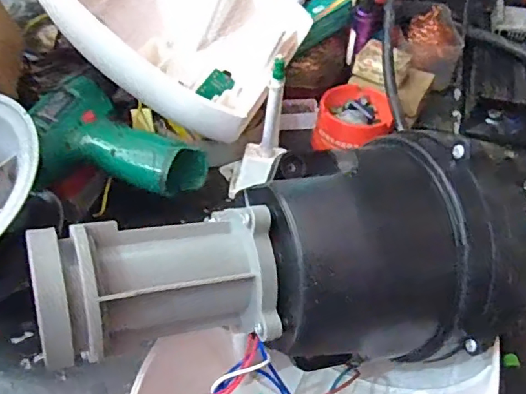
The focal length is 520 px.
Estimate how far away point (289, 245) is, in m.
0.235
